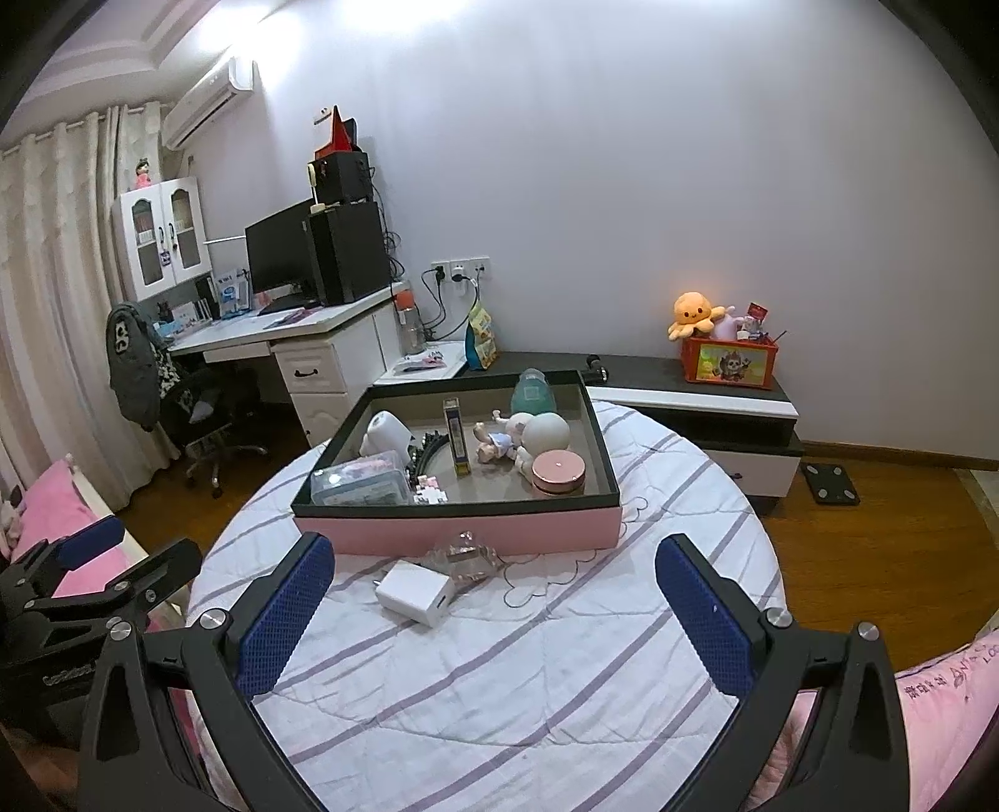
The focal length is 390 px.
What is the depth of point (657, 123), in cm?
90.9
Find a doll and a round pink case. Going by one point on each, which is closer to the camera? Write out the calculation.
Doll: at (499, 440), depth ≈ 40.1 cm
Round pink case: at (558, 470), depth ≈ 31.1 cm
Compare the depths: 31.1 < 40.1
Closer to the camera: round pink case
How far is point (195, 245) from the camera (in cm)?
167.5
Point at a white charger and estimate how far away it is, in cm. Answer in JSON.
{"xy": [415, 592], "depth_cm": 26.4}
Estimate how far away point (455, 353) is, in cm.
148.7
